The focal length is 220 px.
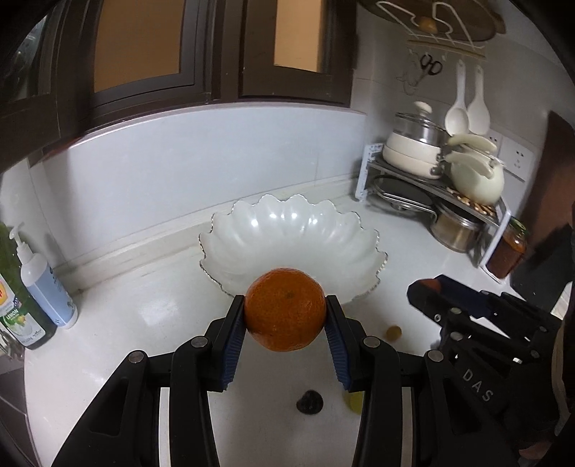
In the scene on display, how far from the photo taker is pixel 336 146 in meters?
0.523

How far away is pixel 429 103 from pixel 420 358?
2.095 feet

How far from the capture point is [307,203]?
441 mm

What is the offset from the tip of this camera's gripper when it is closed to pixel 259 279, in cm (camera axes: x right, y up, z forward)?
(-1.3, 1.6, -1.9)

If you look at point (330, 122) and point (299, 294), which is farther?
point (330, 122)

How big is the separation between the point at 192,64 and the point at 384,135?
0.597 m

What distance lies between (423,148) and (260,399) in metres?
0.571

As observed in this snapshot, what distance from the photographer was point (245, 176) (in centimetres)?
42.0

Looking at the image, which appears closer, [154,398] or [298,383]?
[154,398]

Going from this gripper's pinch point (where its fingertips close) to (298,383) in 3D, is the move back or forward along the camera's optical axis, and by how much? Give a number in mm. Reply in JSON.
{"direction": "forward", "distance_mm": 90}

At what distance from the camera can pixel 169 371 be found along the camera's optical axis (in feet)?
0.200

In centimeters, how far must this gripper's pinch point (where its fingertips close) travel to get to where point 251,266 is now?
24.3

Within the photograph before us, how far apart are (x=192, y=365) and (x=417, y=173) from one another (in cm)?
55.3

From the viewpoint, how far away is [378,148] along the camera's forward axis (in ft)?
1.718

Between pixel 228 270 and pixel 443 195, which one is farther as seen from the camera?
pixel 443 195

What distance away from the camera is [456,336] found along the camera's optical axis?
0.244ft

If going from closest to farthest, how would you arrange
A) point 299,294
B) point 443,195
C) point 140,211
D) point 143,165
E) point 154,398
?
1. point 154,398
2. point 299,294
3. point 143,165
4. point 140,211
5. point 443,195

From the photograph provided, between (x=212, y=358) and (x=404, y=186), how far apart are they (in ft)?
2.353

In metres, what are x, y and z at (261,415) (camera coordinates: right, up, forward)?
(-0.025, -0.186, 0.186)

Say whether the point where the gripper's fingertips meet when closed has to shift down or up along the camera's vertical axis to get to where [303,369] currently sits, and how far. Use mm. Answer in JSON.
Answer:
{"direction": "down", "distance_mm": 117}

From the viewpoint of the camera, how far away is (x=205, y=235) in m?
0.325

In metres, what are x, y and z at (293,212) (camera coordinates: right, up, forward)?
(0.017, 0.062, 0.442)

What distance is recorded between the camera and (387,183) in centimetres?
64.3

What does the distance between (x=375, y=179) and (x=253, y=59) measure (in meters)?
0.480

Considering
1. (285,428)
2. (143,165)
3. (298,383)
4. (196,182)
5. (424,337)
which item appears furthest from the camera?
(196,182)

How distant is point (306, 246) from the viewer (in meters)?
0.414

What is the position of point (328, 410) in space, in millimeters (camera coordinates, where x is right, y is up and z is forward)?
(49, -186, 192)
